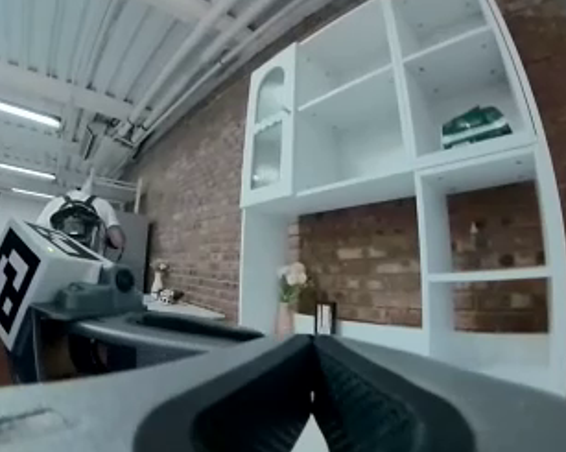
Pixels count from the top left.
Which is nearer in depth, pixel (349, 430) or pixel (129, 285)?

The closer one is pixel (349, 430).

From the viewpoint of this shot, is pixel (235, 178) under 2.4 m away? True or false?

true

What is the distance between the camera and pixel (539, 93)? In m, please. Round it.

About 0.62 m from the camera.

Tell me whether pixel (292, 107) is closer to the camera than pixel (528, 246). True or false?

false

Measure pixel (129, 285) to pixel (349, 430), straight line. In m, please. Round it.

approx 0.20 m

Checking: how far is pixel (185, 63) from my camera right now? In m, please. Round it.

Roughly 2.13 m.

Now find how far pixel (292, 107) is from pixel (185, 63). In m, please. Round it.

About 1.75 m apart.

